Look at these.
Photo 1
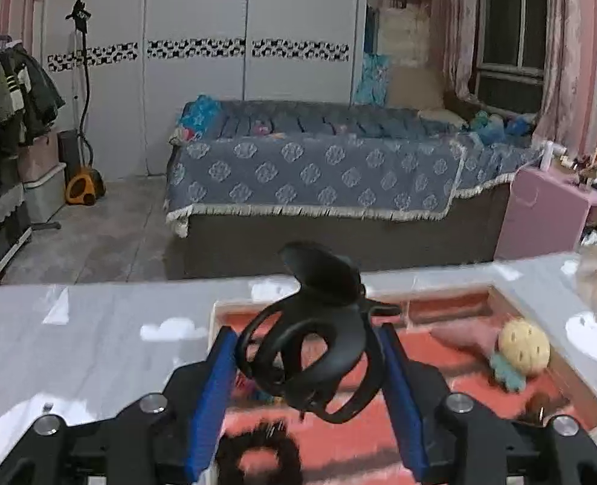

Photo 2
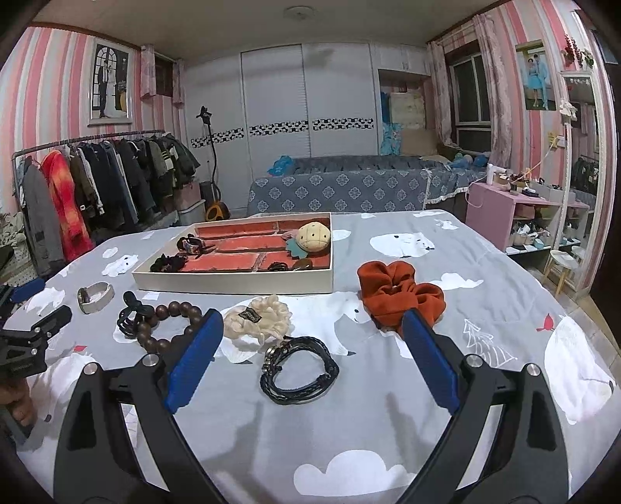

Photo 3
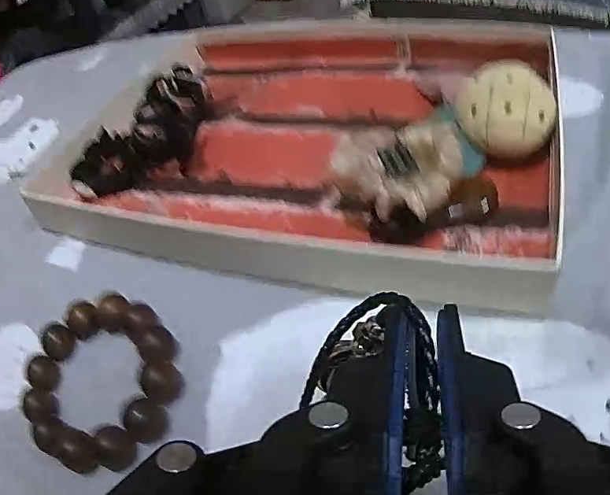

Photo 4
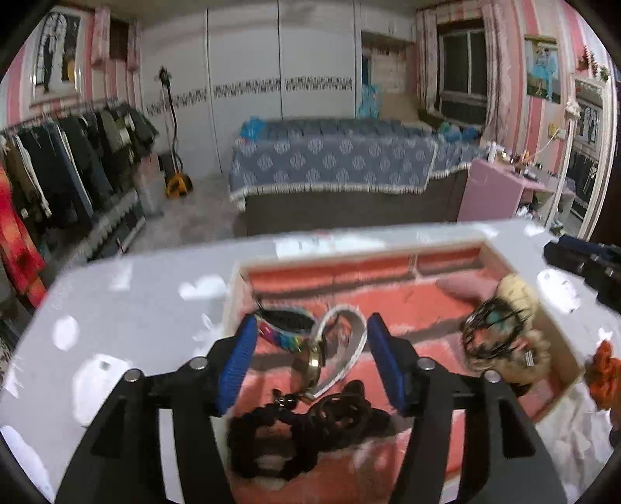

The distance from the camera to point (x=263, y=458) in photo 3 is 2.7 inches.
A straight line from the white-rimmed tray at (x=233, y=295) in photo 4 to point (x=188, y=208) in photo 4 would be 95.4 inches long.
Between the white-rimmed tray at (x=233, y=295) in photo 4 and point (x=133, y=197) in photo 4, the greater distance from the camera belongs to point (x=133, y=197) in photo 4.
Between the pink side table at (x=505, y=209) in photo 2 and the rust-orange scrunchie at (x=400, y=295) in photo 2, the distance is 61.1 inches.
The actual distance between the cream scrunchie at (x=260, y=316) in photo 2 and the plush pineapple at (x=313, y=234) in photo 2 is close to 7.0 inches.
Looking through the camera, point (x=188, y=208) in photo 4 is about 88.7 inches away.
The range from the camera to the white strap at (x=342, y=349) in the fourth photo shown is 7.8 inches.
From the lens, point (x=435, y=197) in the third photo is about 8.4 inches away.
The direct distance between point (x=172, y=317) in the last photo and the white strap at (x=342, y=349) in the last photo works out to 7.3 inches.
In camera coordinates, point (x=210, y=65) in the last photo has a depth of 84.1 inches.
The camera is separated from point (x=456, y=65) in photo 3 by 13.6 inches.
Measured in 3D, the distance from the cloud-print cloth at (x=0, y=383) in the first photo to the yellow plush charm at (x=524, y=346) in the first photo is 20.0 inches.
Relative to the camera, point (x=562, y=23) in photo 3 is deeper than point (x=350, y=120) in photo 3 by 34.3 inches.
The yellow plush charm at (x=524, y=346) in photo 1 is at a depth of 11.8 inches.
